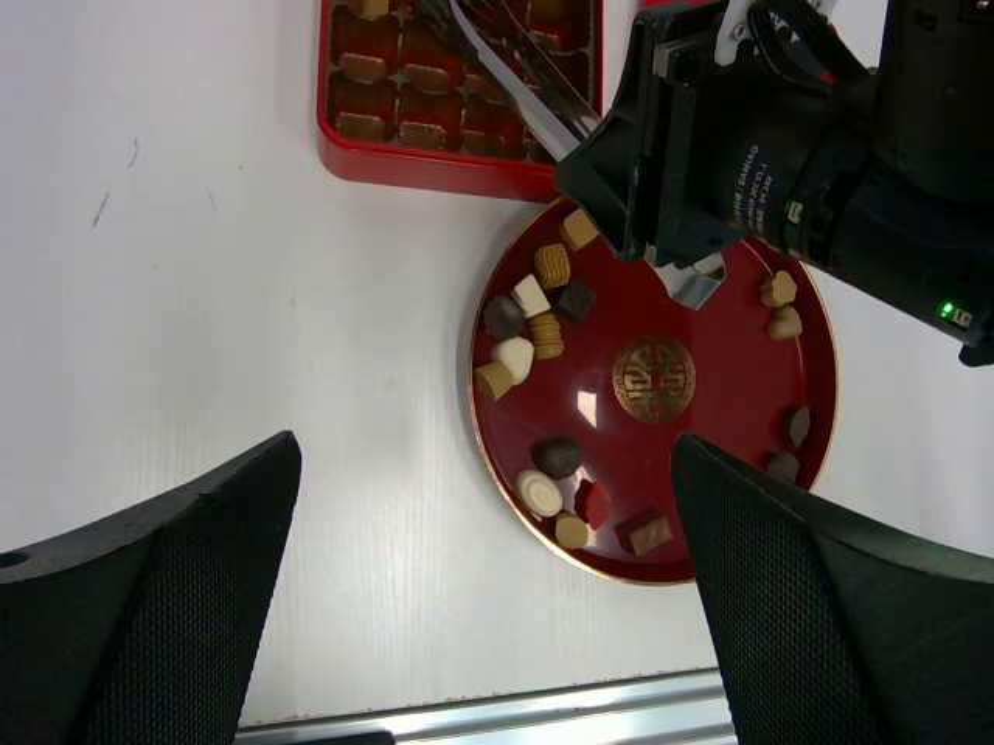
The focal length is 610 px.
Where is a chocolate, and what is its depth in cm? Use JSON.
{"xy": [502, 314], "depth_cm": 41.4}
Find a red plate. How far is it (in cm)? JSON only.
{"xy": [750, 376], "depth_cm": 48.9}
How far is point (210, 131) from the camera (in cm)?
39.5
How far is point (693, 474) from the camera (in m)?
0.135
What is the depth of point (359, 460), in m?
0.409
